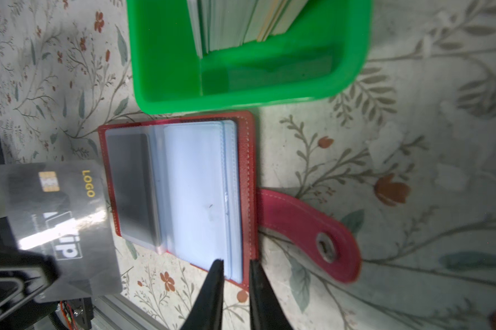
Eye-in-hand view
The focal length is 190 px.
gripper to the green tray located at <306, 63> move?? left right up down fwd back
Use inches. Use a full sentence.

Head 1.4 in to the right, 3.4 in up and 1.5 in forward.

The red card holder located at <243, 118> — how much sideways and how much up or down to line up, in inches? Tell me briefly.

Shift it 0.2 in to the right and 2.4 in up.

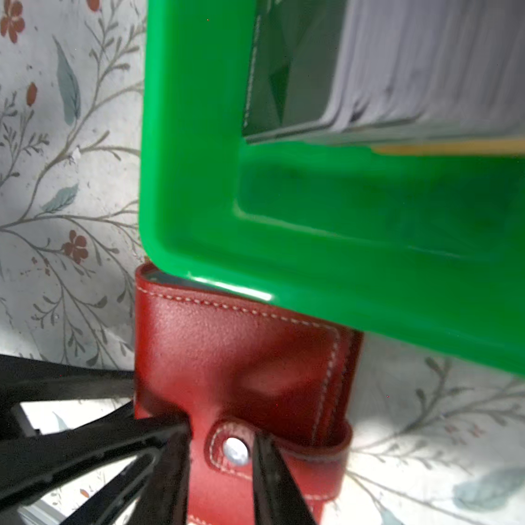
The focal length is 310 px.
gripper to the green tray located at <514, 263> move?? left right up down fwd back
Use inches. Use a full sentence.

Head 2.9 in to the right, 2.1 in up and 0.3 in forward.

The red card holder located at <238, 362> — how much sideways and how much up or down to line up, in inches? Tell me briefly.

Shift it 0.3 in to the right and 0.7 in up.

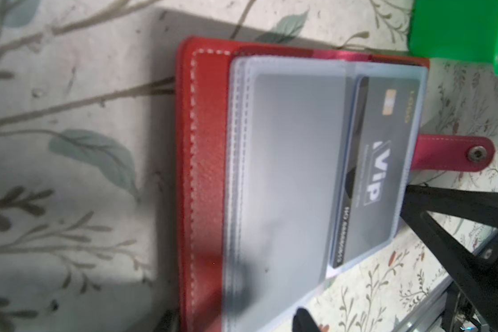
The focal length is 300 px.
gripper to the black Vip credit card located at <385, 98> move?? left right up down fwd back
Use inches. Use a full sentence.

Head 2.7 in to the right, 1.9 in up and 2.7 in forward.

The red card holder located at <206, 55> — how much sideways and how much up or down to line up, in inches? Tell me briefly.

Shift it 0.2 in to the left and 3.0 in up.

